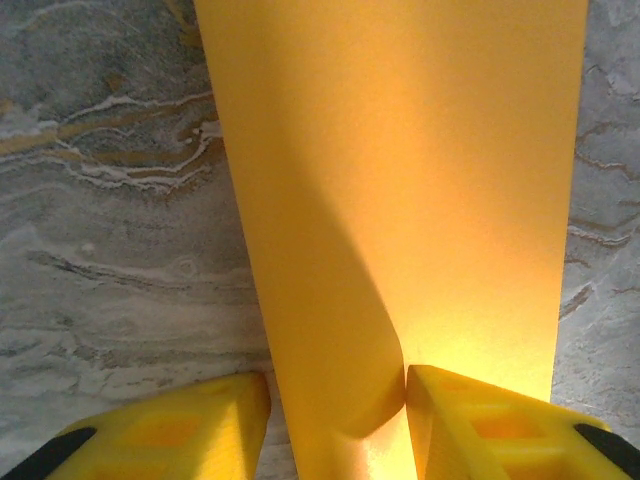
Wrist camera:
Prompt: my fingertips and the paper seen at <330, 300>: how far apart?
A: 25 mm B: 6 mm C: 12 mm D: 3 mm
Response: A

